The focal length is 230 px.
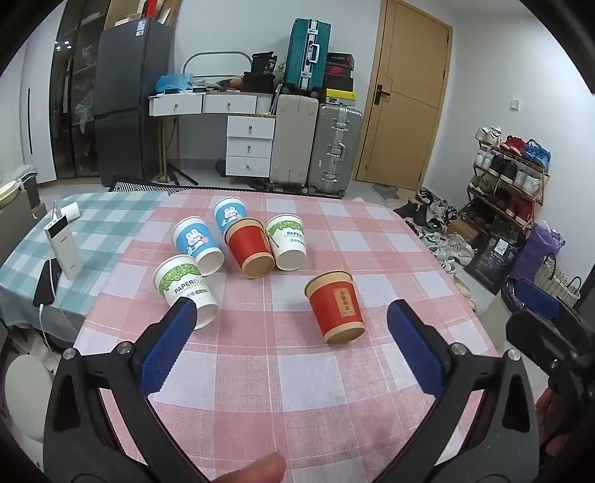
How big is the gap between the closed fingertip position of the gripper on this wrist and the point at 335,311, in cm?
16.0

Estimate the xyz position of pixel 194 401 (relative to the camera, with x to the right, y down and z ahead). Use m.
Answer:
(-0.108, 0.186, 0.188)

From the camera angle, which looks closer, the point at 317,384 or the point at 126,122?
the point at 317,384

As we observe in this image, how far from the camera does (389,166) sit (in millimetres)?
2395

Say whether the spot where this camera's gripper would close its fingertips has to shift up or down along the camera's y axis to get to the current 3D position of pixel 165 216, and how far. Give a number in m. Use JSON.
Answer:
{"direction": "up", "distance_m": 0.078}

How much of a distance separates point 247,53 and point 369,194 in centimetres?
178.3

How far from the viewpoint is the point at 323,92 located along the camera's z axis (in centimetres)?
154.1

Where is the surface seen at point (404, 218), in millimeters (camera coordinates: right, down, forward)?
(940, -136, 1750)

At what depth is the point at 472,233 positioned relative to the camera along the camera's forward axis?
1397 millimetres

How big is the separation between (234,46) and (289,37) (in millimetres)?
495

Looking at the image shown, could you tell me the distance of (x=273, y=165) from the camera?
1.726 m

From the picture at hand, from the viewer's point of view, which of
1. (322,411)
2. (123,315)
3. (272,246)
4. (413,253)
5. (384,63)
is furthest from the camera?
(384,63)

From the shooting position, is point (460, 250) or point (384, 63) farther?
point (384, 63)

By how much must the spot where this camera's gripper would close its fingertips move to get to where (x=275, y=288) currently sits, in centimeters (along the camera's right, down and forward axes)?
(-2.6, 5.2, 22.9)

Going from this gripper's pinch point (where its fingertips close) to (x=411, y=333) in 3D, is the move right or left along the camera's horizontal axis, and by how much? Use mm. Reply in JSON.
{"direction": "right", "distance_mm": 53}

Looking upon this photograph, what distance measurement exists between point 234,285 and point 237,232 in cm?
8.7

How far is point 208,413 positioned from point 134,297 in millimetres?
210

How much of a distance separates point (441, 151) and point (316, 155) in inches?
69.64

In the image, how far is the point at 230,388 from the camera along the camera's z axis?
0.212m

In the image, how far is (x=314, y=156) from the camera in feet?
5.628

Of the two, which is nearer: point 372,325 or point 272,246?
point 372,325

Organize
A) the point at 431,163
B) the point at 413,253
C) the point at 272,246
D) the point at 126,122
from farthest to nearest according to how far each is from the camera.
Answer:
the point at 431,163 → the point at 126,122 → the point at 413,253 → the point at 272,246

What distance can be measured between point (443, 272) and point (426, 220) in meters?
1.543

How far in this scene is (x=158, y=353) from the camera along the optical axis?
2.76 inches

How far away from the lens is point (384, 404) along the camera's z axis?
0.683 ft

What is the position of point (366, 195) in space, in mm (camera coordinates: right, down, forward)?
(719, -381, 2120)

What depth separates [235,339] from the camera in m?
0.270
